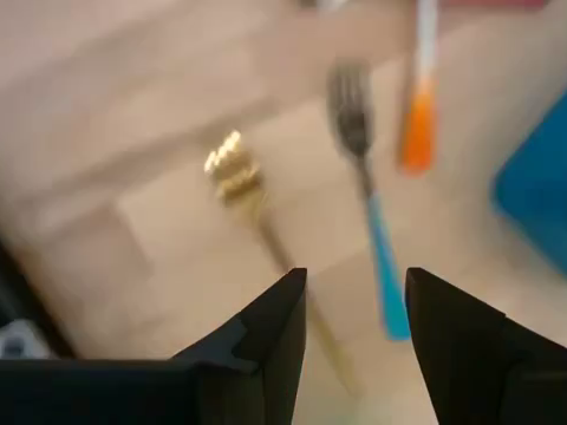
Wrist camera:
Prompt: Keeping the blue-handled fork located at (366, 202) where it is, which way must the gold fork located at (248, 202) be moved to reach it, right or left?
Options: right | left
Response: right

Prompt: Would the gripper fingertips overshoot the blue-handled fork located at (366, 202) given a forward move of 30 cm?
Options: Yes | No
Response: Yes

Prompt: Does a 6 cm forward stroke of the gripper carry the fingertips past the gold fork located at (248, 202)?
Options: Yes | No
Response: No

